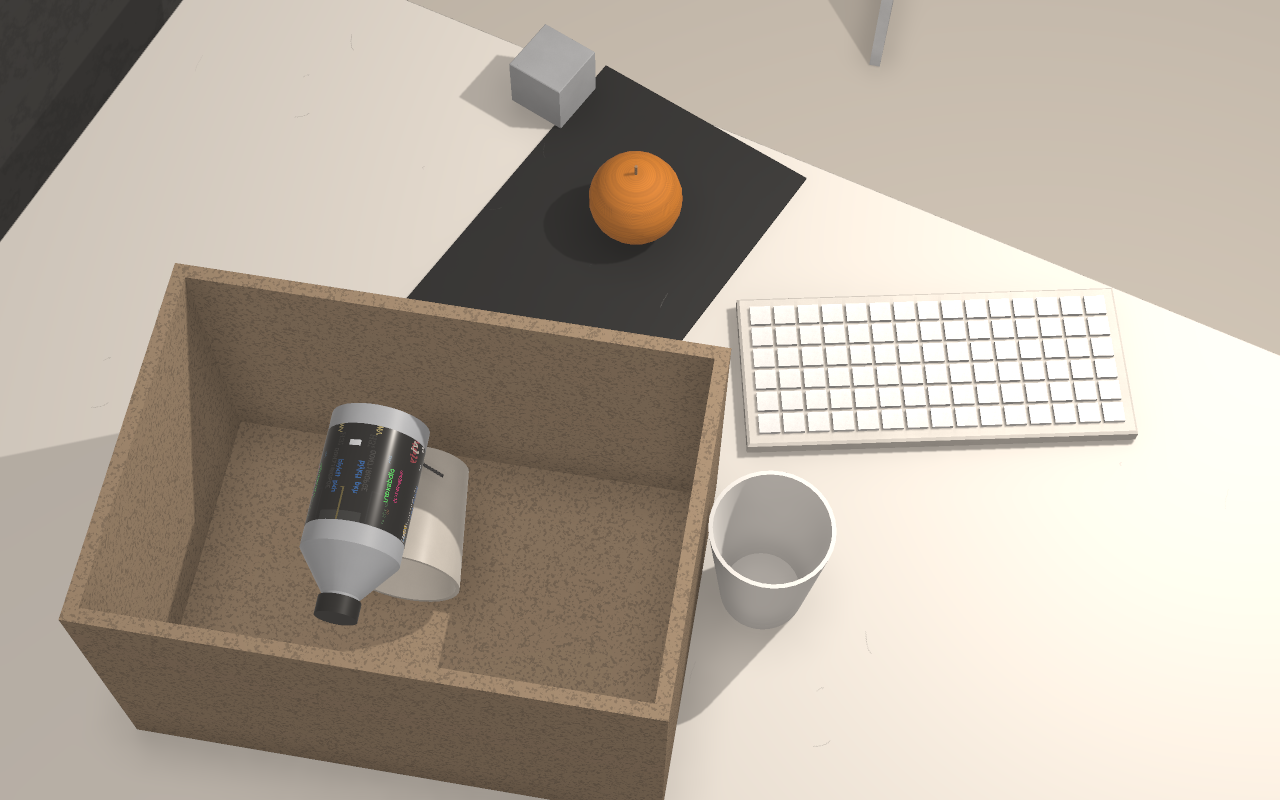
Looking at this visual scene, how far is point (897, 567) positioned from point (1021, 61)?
1298 mm

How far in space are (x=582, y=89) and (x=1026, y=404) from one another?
452mm

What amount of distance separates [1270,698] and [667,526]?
456 millimetres

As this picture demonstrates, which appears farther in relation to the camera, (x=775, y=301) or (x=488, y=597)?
(x=775, y=301)

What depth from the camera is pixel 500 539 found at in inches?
57.34

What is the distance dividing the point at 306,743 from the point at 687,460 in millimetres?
339

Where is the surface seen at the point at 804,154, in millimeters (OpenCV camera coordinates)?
(212, -316, 2502)

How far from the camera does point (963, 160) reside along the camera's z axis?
2.500 metres

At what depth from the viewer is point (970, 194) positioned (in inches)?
97.51

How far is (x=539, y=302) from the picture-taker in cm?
155.2

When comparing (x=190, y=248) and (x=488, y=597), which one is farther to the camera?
(x=190, y=248)

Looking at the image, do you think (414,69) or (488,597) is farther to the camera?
(414,69)

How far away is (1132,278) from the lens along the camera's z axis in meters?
2.422

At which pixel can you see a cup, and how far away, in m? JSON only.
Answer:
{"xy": [769, 545], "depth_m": 1.442}

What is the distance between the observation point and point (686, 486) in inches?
57.73

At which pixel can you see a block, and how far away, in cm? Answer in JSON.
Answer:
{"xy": [552, 76], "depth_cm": 159.1}

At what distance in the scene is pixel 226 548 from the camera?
4.760ft

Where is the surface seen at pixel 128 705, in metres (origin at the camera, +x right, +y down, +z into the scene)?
(-0.352, 0.210, 1.338)

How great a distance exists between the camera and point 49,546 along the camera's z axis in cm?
145.3
